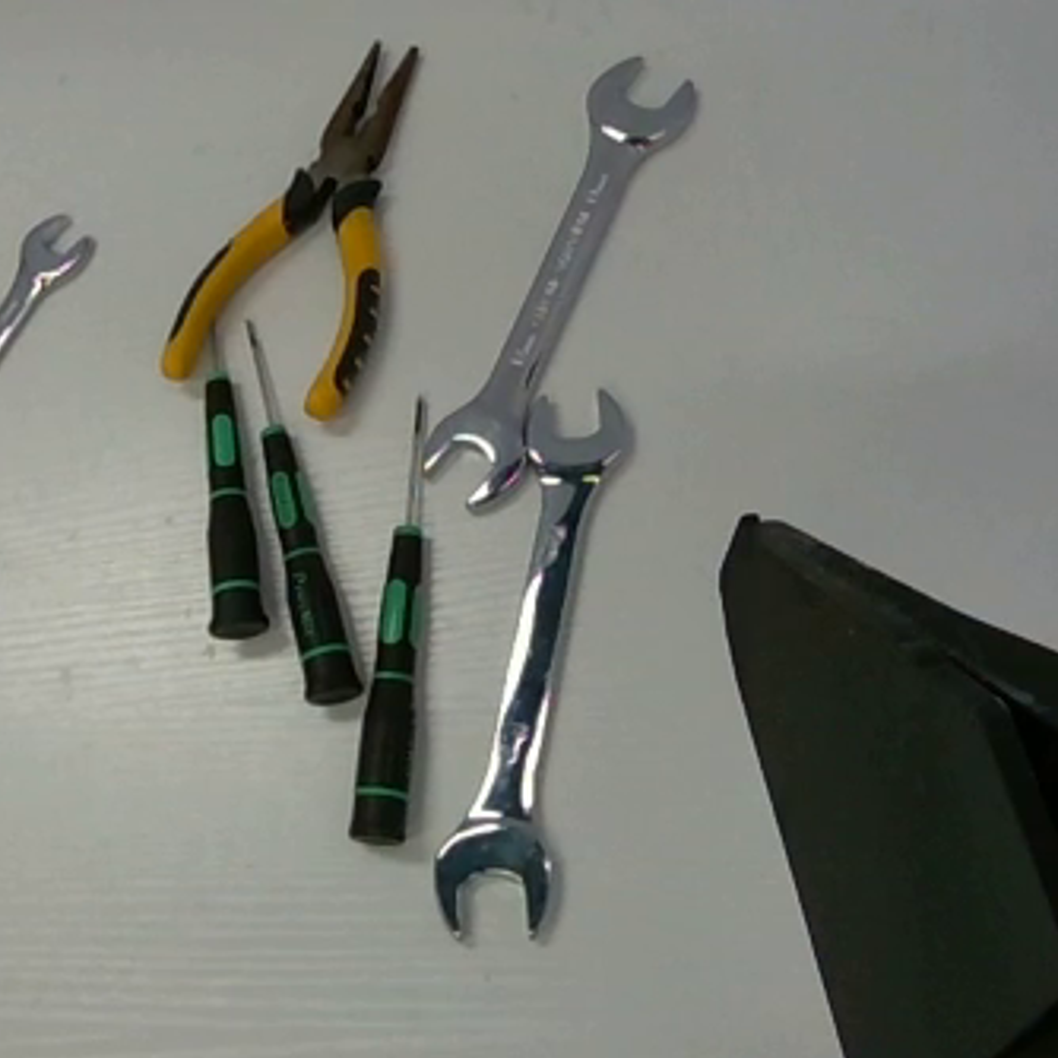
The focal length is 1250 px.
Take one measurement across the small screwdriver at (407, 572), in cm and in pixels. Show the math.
Physical span ≈ 14.1 cm
Edge pixels: (376, 844), (427, 410)
Apparent span = sqrt((427 - 376)^2 + (844 - 410)^2) = 437 px
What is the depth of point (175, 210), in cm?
49.3
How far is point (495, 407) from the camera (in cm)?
41.7
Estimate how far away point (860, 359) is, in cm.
39.3
